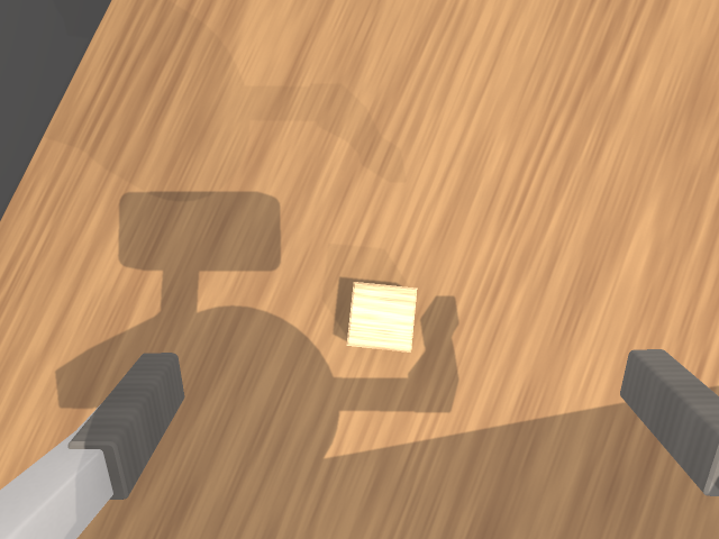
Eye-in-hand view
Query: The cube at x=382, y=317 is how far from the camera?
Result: 8.1 in
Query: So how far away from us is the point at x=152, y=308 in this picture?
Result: 9.5 in
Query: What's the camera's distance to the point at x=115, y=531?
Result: 8.9 in
